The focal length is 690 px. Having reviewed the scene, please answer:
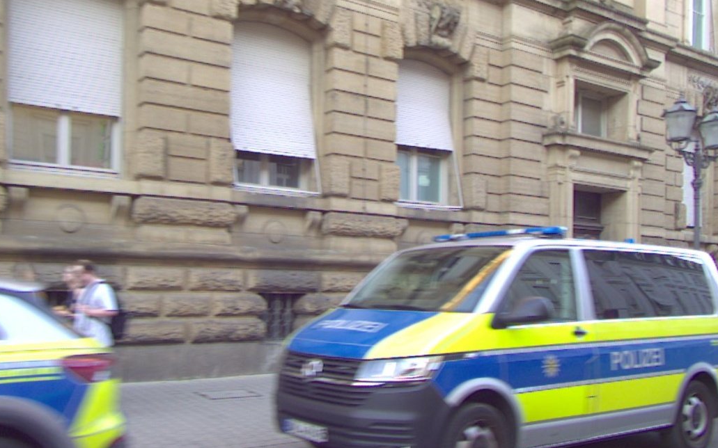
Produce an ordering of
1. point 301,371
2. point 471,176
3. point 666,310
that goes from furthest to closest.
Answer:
point 471,176 → point 666,310 → point 301,371

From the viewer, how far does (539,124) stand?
15.7 metres

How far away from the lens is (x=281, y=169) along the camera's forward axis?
41.0ft

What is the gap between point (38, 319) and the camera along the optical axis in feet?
11.5

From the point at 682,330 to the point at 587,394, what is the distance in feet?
5.03

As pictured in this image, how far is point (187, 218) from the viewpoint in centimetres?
1048

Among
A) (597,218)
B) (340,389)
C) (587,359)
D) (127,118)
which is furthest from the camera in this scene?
(597,218)

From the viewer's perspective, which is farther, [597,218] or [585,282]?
[597,218]

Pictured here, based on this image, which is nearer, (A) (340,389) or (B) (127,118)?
(A) (340,389)

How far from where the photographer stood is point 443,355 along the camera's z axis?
4915mm

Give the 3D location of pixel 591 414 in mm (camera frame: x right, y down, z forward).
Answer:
(1938, 1552, 5963)

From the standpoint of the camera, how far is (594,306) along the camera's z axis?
5.68m

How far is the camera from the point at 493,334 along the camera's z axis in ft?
17.1

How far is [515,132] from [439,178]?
1.82m

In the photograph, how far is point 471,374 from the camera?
4966 mm

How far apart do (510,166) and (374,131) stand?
3445 mm

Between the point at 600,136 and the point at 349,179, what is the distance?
21.8 feet

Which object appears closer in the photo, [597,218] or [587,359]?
[587,359]

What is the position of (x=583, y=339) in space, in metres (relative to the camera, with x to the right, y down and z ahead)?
(1.82, 0.92, 5.85)

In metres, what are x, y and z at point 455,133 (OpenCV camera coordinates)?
(1.92, -1.78, 14.66)

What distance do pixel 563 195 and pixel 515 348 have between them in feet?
35.5

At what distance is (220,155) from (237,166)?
95 centimetres

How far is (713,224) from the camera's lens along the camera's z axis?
20.6 m
